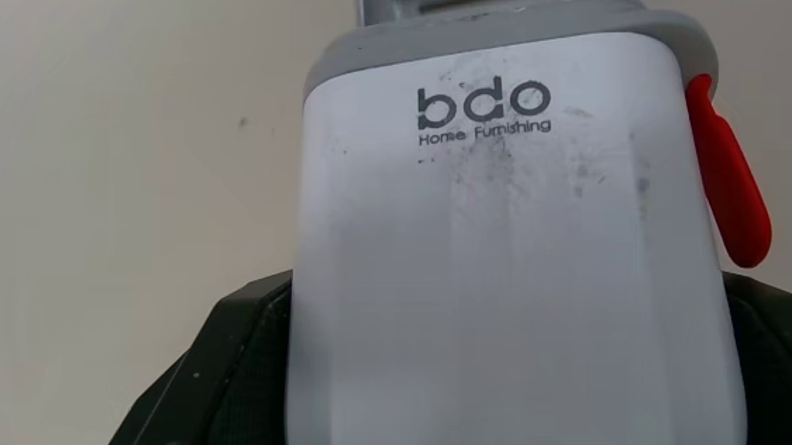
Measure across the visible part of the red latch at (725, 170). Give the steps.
Actual size ≈ 3.1 cm
Edge pixels: (692, 81), (759, 262)
Apparent size = √((759 - 692)² + (262 - 81)²) = 193 px
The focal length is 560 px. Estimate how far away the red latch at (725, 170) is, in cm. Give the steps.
Depth = focal length × actual size / apparent size = 560 × 3.1 / 193 = 9.0 cm
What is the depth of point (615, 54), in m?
0.079
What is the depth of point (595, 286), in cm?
6.8
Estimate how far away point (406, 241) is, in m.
0.074
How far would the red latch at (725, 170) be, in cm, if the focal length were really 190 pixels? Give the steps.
Depth = focal length × actual size / apparent size = 190 × 3.1 / 193 = 3.1 cm
